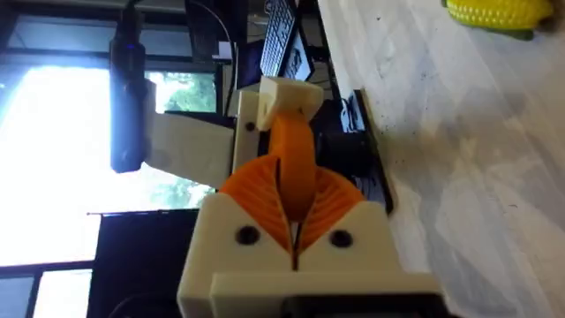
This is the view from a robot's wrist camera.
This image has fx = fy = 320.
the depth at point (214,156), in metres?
0.295 metres
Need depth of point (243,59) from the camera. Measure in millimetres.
1632 millimetres
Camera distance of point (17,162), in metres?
2.342 metres
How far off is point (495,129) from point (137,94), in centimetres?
31.1 centimetres
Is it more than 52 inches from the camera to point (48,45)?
Yes
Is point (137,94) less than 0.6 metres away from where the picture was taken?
Yes
